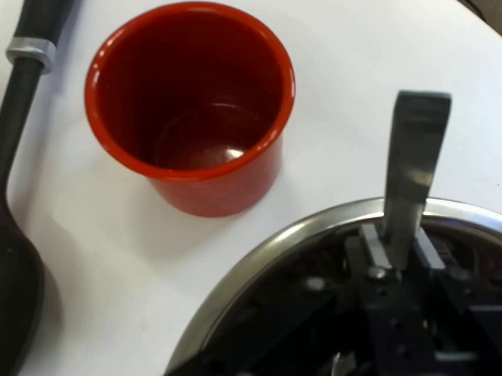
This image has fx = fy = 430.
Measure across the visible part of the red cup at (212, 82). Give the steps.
True size ≈ 9.0 cm
Edges: (139, 173), (261, 23)
Size in pixels = √((261 − 139)² + (173 − 23)²) = 193 px
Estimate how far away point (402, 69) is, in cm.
29.6
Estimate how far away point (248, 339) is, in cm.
9.7
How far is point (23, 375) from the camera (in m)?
0.229
